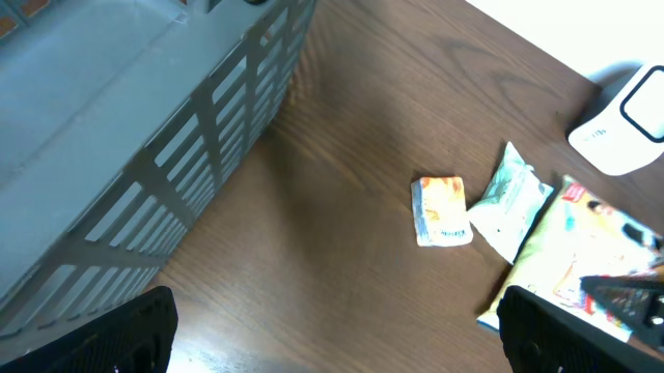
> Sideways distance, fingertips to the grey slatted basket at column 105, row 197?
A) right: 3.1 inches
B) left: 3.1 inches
B) left: 3.1 inches
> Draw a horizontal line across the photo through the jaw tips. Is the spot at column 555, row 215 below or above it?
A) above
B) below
A) above
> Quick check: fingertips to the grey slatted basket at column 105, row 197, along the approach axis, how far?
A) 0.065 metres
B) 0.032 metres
B) 0.032 metres
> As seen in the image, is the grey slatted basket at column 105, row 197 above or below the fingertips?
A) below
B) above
B) above
